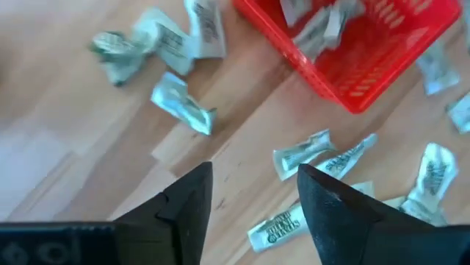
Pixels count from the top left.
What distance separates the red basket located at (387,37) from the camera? 219 millimetres
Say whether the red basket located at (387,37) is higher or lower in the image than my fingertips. higher
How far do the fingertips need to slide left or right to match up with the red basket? right: 129 millimetres
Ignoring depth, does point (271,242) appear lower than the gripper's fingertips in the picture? yes
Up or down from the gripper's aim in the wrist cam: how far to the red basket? up: 66 millimetres
